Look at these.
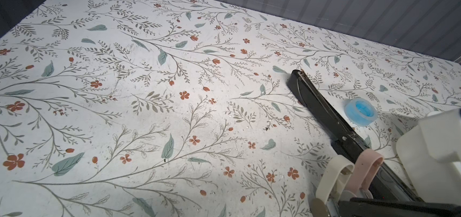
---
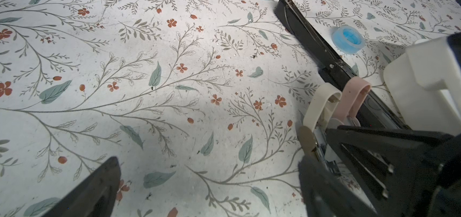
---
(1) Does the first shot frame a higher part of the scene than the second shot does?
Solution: yes
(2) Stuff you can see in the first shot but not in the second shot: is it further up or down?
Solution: up
